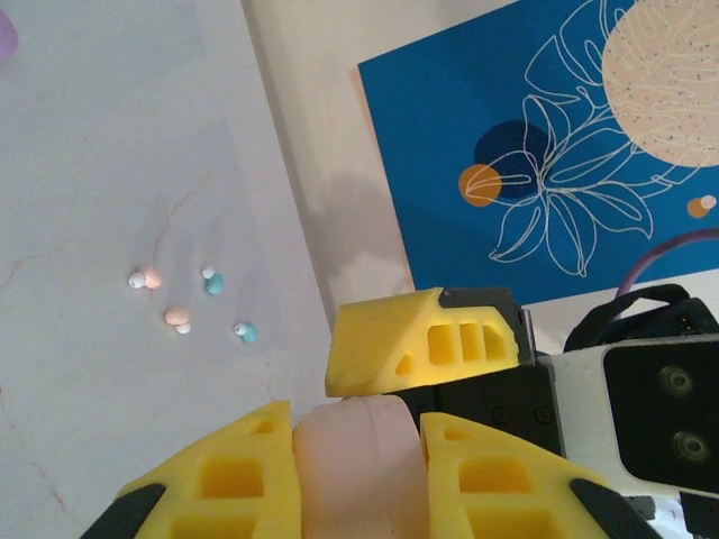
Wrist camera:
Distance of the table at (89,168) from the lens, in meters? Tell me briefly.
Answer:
The table at (89,168) sits 0.336 meters from the camera.
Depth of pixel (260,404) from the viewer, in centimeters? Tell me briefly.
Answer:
The depth of pixel (260,404) is 46.7 centimeters.
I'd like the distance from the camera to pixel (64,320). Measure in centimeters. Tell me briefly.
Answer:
Relative to the camera, pixel (64,320) sits at a depth of 29.1 centimeters.
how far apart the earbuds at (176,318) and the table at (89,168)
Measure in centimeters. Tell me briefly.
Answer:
The distance of the earbuds at (176,318) from the table at (89,168) is about 13.8 centimeters.
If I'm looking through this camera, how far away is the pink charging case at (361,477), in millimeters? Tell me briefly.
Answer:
From the viewpoint of this photo, the pink charging case at (361,477) is 80 millimeters away.
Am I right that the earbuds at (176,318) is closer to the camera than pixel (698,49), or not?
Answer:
Yep
